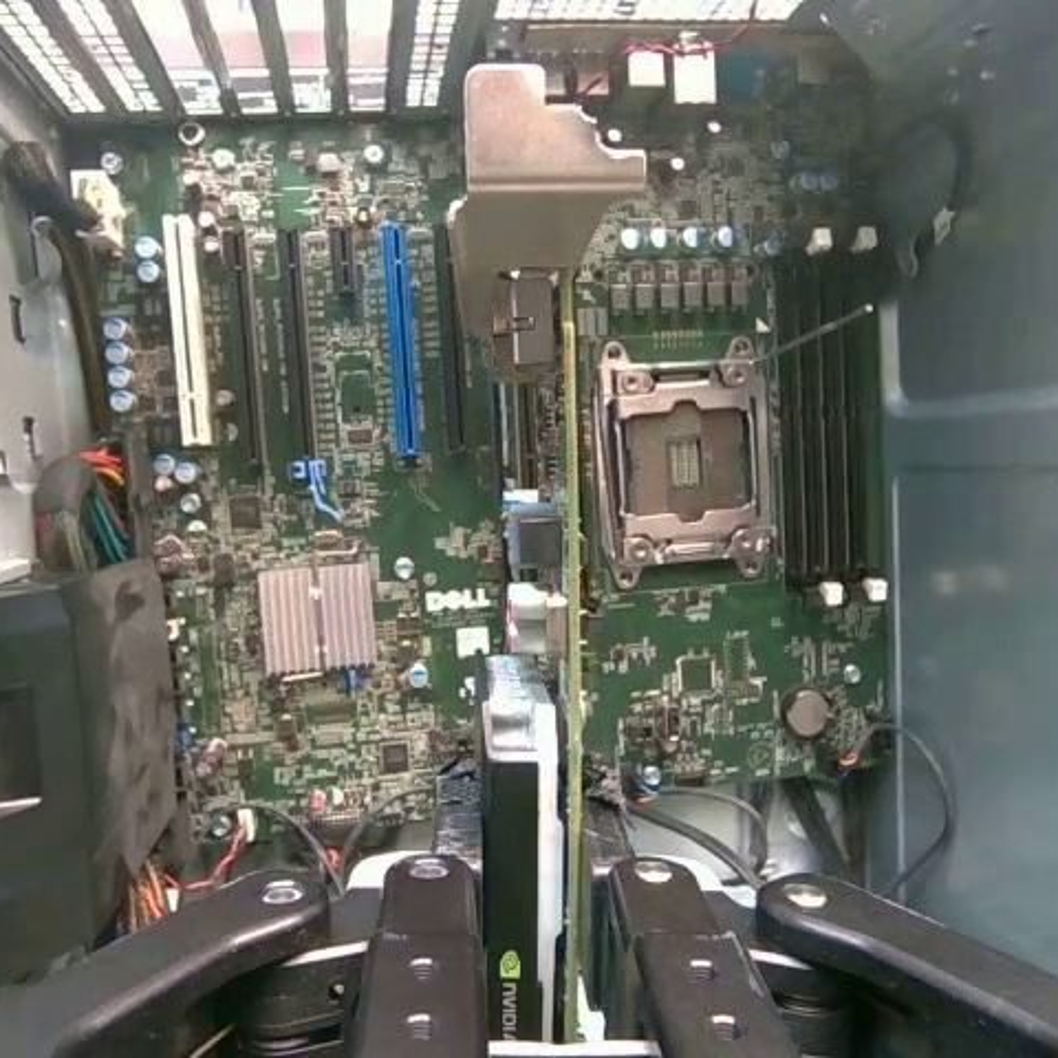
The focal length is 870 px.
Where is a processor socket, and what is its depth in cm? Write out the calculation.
Pixel: (677, 428)
Edges: (679, 364), (687, 560)
Apparent size = √((687 - 679)² + (560 - 364)²) = 196 px
Real size ≈ 8.2 cm
Distance from the camera = focal length × real size / apparent size = 870 × 8.2 / 196 = 36.4 cm
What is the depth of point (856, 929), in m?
0.092
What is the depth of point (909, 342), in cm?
36.2
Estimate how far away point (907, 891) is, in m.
0.389
